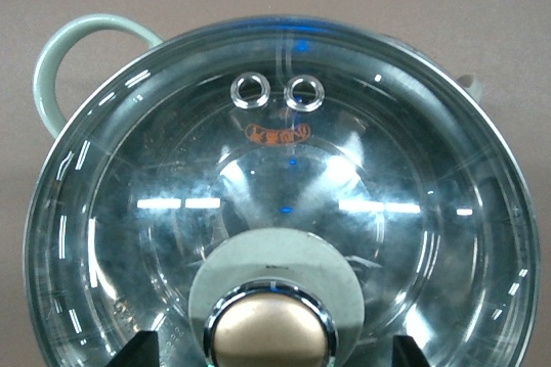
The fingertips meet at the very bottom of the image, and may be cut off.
**Question:** Report the horizontal and vertical correction that brings the gripper in line with the lid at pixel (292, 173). In metres, please. Count right and down as positive.
**Answer:** (+0.006, -0.075)

**Question:** Given the gripper's current pointing direction, how far ahead of the fingertips is the lid? In metres, please.
**Answer:** 0.049

